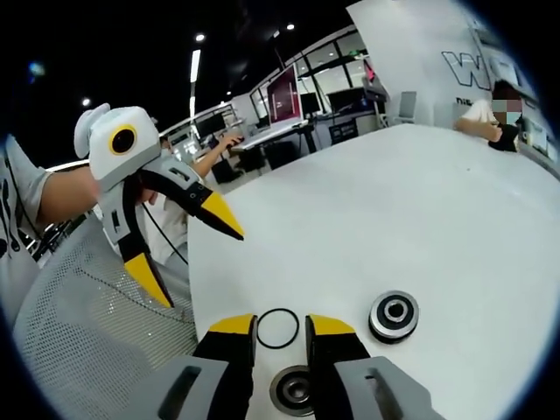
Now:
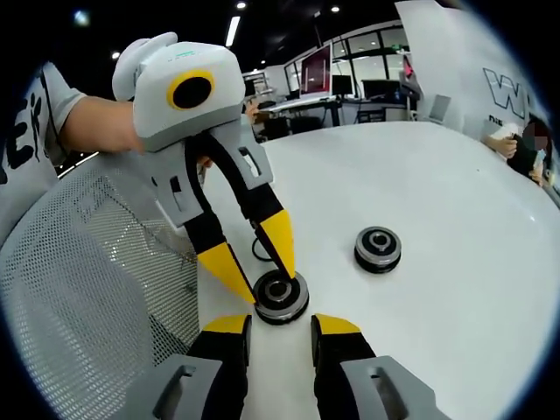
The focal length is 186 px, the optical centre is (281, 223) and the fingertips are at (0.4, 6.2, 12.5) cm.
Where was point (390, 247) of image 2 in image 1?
[407, 317]
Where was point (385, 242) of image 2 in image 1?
[402, 313]
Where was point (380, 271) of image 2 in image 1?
[396, 341]
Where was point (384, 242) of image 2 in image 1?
[401, 313]
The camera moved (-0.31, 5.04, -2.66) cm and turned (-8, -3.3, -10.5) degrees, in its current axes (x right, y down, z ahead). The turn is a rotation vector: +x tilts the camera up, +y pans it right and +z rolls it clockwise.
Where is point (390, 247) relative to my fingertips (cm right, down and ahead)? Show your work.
Same point in image 1: (407, 317)
Lens distortion: too large to triangulate
Estimated depth ≈ 13.2 cm
Right of the camera ≈ 8.9 cm
Down from the camera ≈ 1.9 cm
From the fingertips = (right, down, depth) - fingertips = (8.9, 1.9, 13.2) - (0.4, 6.2, 12.5) = (8.5, -4.3, 0.7) cm
Would the fingertips close on that exact spot? no
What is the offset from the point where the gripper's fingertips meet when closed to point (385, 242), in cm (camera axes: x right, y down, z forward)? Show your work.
Same point in image 1: (402, 313)
Lens distortion: too large to triangulate
Estimated depth ≈ 13.7 cm
Right of the camera ≈ 8.7 cm
Down from the camera ≈ 1.6 cm
From the fingertips = (right, down, depth) - fingertips = (8.7, 1.6, 13.7) - (0.4, 6.2, 12.5) = (8.3, -4.6, 1.2) cm
Would the fingertips close on that exact spot? no
